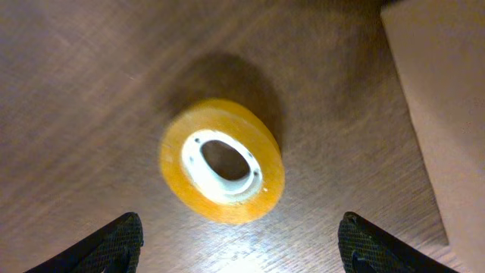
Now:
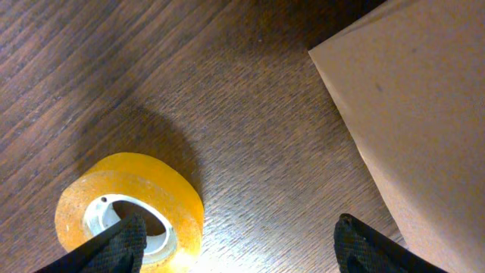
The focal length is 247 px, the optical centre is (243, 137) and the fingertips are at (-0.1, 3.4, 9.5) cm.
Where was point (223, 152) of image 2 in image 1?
[306, 105]
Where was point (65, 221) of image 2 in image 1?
[167, 152]
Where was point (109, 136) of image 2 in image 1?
[206, 83]
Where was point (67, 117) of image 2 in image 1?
[171, 65]
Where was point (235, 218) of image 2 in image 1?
[310, 171]
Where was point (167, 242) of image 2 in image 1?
[251, 184]
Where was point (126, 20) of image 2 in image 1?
out of view
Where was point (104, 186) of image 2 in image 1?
[205, 122]
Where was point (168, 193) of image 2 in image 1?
[260, 135]
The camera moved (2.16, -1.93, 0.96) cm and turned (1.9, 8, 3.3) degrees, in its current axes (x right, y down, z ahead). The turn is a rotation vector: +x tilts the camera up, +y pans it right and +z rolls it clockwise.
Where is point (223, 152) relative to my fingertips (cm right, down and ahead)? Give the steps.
Match in image 1: (306, 105)
Lens distortion: small
Without the rotation = (306, 105) rotated by (-1.9, -8, -3.3) degrees = (269, 111)
Parallax in x = 269 − 223 = 46 px
Pixels from centre = 269 − 243 = 26 px
Depth = (focal length × move right − pixels from centre × move ahead) / parallax = (247 × 2.16 − 26 × 0.96) / 46 = (533.52 − 24.96) / 46 = 508.56 / 46 = 11.1 cm
Right of the camera = (x − centre x) × depth / focal length = (223 − 243) × 11.1 / 247 = -0.9 cm
Down from the camera = (y − centre y) × depth / focal length = (152 − 137) × 11.1 / 247 = 0.7 cm
From the fingertips = (right, down, depth) − fingertips = (-0.9, 0.7, 11.1) − (-0.1, 3.4, 9.5) = (-0.8, -2.7, 1.6) cm
Between the fingers? no
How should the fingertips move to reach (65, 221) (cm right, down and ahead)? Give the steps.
Match in image 1: (167, 152)
Lens distortion: small
Without the rotation = (167, 152) rotated by (-1.9, -8, -3.3) degrees = (128, 167)
Parallax in x = 128 − 65 = 63 px
Pixels from centre = 128 − 243 = -115 px
Depth = (focal length × move right − pixels from centre × move ahead) / parallax = (247 × 2.16 − (-115) × 0.96) / 63 = (533.52 − (-110.4)) / 63 = 643.92 / 63 = 10.2 cm
Right of the camera = (x − centre x) × depth / focal length = (65 − 243) × 10.2 / 247 = -7.4 cm
Down from the camera = (y − centre y) × depth / focal length = (221 − 137) × 10.2 / 247 = 3.5 cm
From the fingertips = (right, down, depth) − fingertips = (-7.4, 3.5, 10.2) − (-0.1, 3.4, 9.5) = (-7.3, 0.1, 0.7) cm
Between the fingers? no
